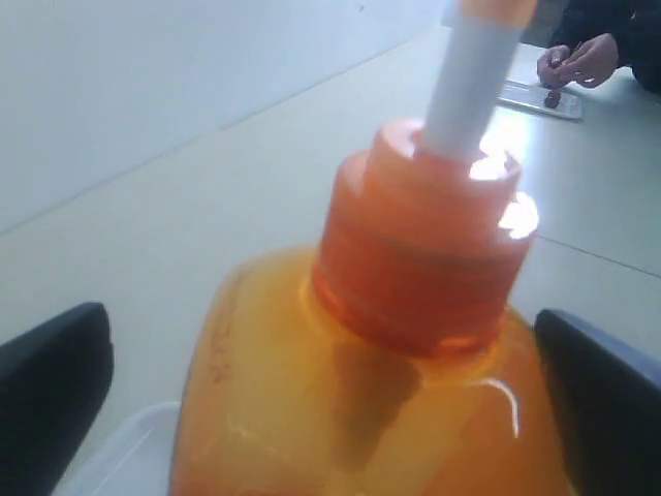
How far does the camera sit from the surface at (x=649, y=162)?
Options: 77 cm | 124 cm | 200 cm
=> 77 cm
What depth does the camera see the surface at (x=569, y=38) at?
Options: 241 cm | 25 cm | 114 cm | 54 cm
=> 114 cm
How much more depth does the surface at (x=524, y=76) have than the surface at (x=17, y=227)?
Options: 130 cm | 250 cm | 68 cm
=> 68 cm
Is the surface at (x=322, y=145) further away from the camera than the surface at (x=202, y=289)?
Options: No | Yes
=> Yes
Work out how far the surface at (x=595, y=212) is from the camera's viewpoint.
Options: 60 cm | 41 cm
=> 60 cm
